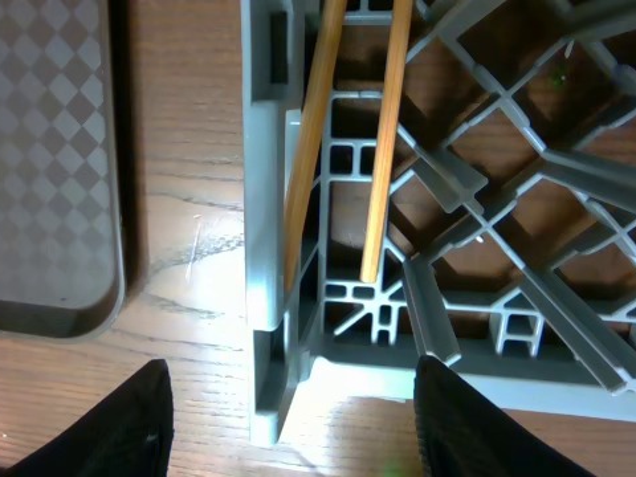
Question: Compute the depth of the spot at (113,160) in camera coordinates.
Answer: Approximately 21.9 cm

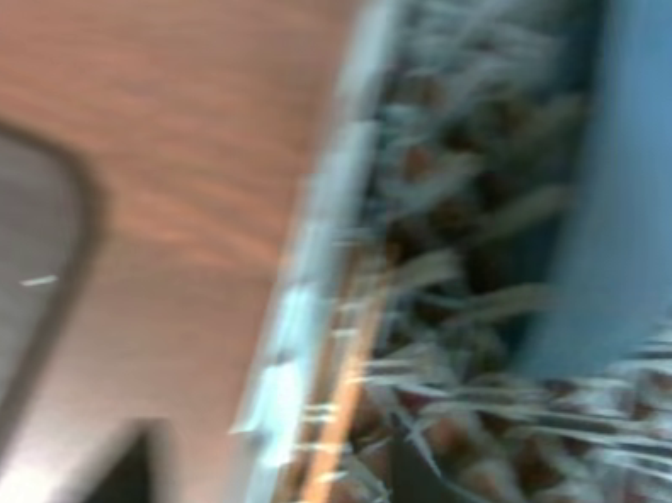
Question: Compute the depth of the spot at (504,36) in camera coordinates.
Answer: Approximately 36.6 cm

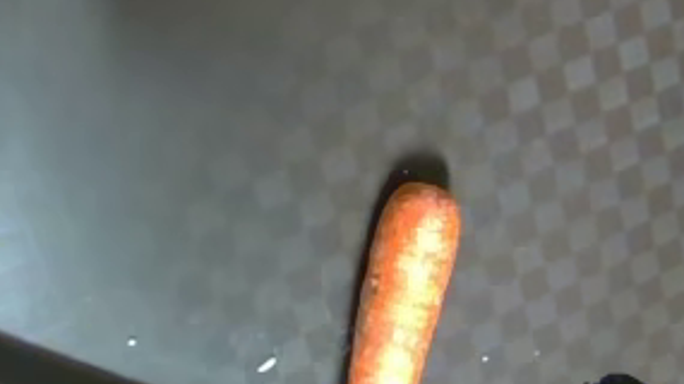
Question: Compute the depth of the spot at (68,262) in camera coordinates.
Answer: Approximately 25.4 cm

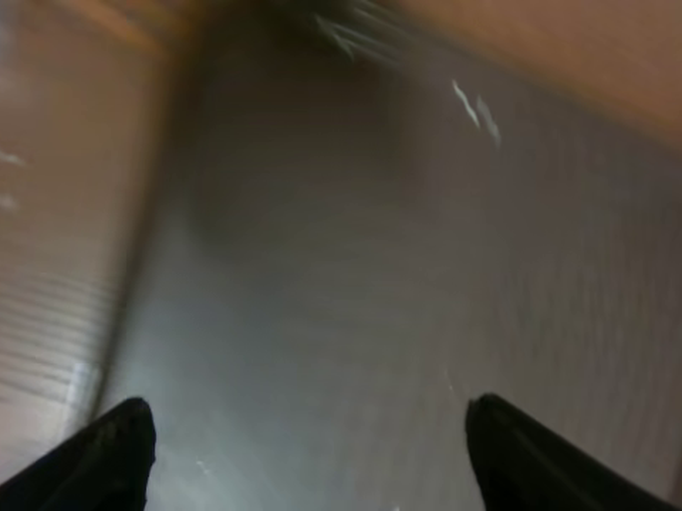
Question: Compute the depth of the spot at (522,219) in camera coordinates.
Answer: Approximately 28.9 cm

